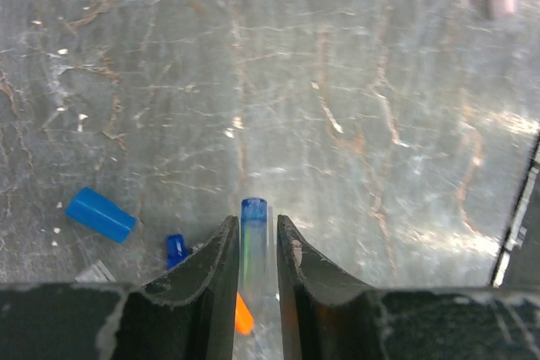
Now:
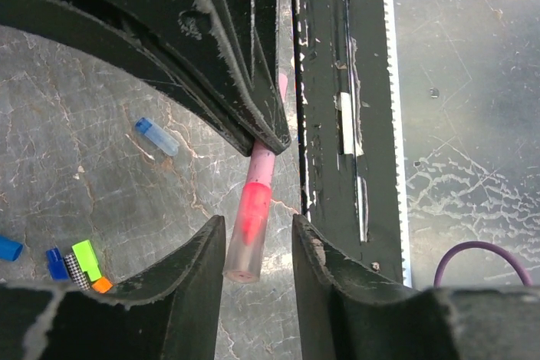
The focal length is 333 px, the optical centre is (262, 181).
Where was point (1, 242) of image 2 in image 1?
[109, 211]
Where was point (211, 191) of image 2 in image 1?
[400, 198]
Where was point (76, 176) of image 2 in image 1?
[228, 133]
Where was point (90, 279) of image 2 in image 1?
hidden
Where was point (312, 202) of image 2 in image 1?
[515, 242]
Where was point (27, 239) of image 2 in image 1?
[141, 212]
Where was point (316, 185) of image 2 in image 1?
[529, 220]
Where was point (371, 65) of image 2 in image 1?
out of view
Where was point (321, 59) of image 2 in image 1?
out of view
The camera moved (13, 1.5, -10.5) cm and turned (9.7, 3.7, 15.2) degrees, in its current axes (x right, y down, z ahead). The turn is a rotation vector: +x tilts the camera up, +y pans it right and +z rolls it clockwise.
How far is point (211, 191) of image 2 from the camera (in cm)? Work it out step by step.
Match in image 1: (400, 198)
Lens distortion: small
Corrected for the turn = (400, 198) rotated by (-9.7, -3.7, -15.2) degrees = (384, 220)
Shift in x = 384 - 211 = 173 px
Pixels from centre = 384 - 262 = 122 px
Depth = (focal length × move right - pixels from centre × move ahead) / shift = (333 × 13 - 122 × (-10.5)) / 173 = (4329 - (-1281)) / 173 = 5610 / 173 = 32.4 cm
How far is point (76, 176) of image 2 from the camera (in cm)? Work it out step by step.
Match in image 1: (228, 133)
Lens distortion: small
Corrected for the turn = (228, 133) rotated by (-9.7, -3.7, -15.2) degrees = (203, 202)
Shift in x = 203 - 76 = 127 px
Pixels from centre = 203 - 262 = -59 px
Depth = (focal length × move right - pixels from centre × move ahead) / shift = (333 × 13 - (-59) × (-10.5)) / 127 = (4329 - 619.5) / 127 = 3709.5 / 127 = 29.2 cm
